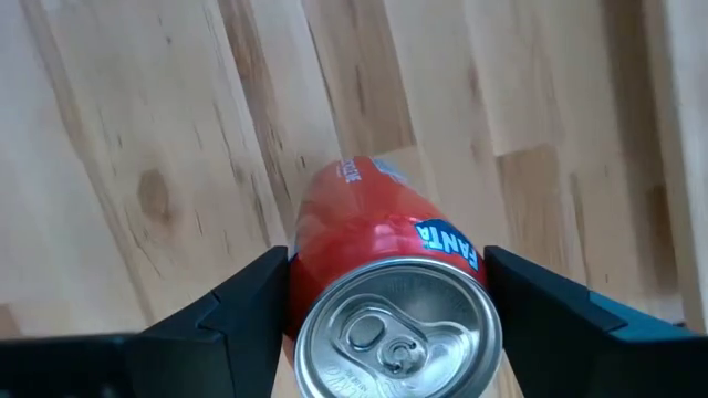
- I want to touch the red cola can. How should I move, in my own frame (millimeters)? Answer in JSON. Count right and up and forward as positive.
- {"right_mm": -2, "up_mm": -4, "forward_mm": -23}
